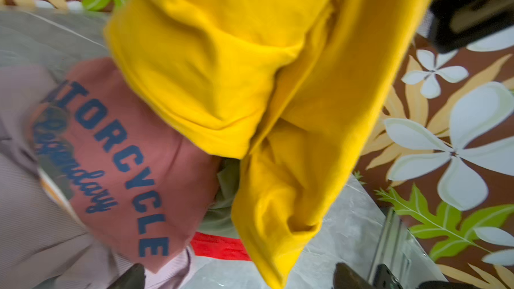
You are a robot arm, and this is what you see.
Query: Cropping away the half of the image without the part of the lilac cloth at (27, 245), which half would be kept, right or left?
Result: Left
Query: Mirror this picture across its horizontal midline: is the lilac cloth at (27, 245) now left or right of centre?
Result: Left
